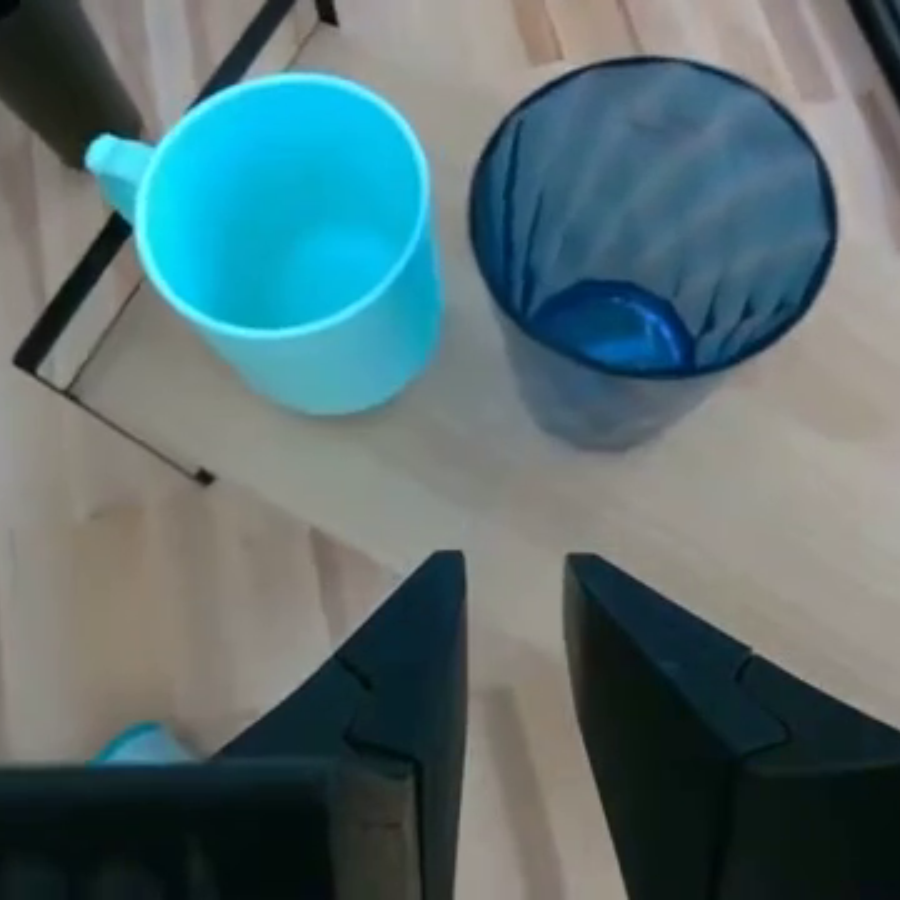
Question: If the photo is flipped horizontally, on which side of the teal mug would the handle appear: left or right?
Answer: right

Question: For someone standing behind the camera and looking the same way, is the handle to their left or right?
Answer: left

